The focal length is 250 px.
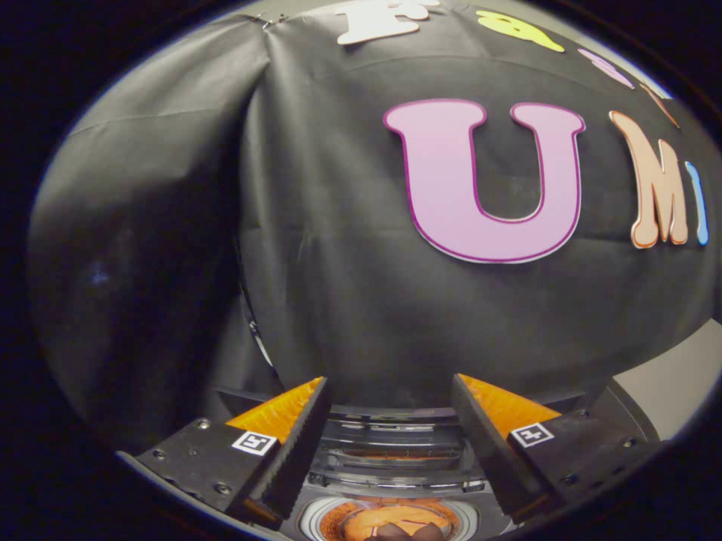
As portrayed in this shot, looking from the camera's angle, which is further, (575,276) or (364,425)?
(575,276)

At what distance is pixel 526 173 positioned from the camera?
0.897ft

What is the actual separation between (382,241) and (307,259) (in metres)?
0.12

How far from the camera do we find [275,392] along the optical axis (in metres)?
0.38

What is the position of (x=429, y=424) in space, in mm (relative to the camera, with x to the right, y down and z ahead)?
(50, 142, 155)

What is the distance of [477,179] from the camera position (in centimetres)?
30.8

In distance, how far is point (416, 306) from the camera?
0.39 metres

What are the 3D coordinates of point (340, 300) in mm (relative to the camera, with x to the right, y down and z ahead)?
(-35, 58, 409)

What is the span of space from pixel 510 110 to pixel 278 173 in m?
0.37

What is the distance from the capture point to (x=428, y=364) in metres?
0.41

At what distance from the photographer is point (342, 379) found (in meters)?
0.43

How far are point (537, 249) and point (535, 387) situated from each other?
326 millimetres

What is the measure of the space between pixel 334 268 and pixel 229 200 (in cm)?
20.8

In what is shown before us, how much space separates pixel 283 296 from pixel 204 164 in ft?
0.80

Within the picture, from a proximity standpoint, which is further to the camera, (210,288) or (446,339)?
(446,339)

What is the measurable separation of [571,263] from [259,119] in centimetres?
56.2

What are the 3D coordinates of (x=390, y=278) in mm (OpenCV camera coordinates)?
(47, 14, 393)

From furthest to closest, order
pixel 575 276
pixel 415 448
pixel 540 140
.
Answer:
pixel 575 276
pixel 540 140
pixel 415 448

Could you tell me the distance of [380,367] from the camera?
0.43 m

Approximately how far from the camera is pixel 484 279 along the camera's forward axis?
0.35m

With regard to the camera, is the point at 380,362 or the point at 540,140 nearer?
the point at 540,140

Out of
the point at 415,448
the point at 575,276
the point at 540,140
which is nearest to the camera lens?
the point at 415,448

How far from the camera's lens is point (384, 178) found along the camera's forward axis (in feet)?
1.18
